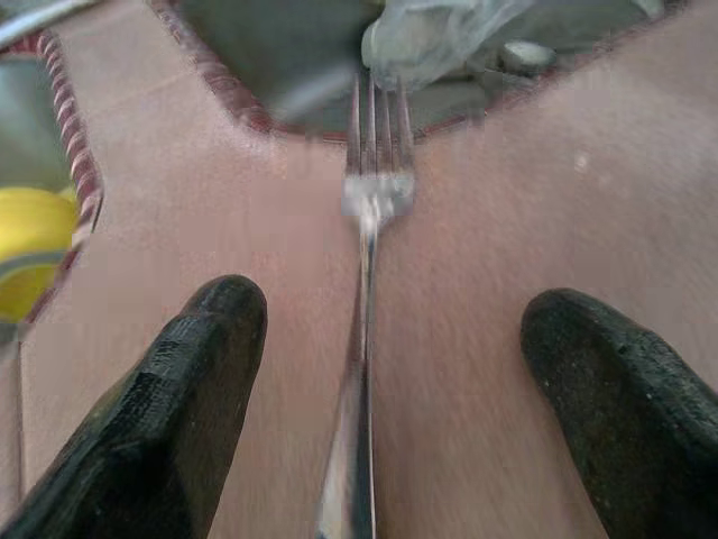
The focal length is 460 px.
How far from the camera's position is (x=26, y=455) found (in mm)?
124

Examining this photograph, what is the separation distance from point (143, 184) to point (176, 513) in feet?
0.533

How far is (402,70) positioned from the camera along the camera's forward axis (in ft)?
1.329

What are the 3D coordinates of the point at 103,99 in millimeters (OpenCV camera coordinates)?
(-146, -94, 255)

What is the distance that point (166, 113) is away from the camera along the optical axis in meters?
0.225

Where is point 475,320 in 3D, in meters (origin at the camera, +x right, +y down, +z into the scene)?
(0.030, 0.014, 0.117)

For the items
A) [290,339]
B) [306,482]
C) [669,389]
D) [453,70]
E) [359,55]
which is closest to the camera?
[669,389]

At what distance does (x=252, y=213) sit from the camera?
0.162 meters

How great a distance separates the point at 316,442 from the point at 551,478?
0.170 feet

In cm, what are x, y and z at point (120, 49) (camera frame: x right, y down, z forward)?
(-15.7, -14.0, 29.3)

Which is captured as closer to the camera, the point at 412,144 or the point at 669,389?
the point at 669,389

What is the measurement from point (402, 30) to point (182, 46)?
8.09 inches

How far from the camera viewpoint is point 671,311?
0.352 ft

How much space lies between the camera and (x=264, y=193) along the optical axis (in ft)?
0.549

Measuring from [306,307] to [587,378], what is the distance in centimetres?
7.7

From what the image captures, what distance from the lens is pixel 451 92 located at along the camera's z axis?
390 millimetres

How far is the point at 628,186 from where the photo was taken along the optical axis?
132 millimetres

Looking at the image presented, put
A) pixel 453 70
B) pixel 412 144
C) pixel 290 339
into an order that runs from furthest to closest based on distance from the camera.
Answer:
1. pixel 453 70
2. pixel 412 144
3. pixel 290 339

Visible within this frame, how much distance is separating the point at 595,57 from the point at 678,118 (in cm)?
4.3

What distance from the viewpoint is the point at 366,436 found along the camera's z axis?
10.4 centimetres

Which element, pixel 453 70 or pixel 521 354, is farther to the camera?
pixel 453 70

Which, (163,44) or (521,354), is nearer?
(521,354)

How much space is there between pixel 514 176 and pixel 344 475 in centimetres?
10.1
